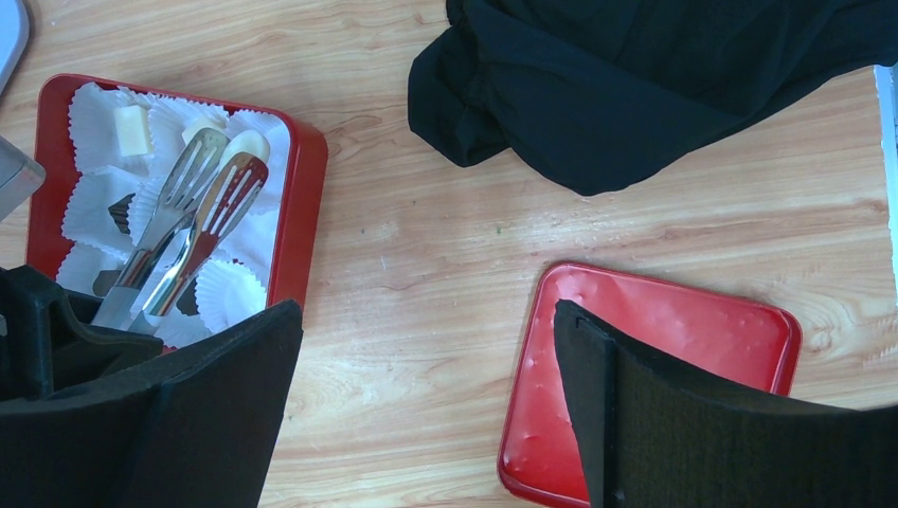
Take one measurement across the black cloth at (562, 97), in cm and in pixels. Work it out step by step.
Actual size ~ 25.9 cm
Endpoints: (408, 97), (801, 97)
Size in pixels = 801 - 408 = 393 px
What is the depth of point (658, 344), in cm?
33.6
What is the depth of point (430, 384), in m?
0.357
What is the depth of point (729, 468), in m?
0.058
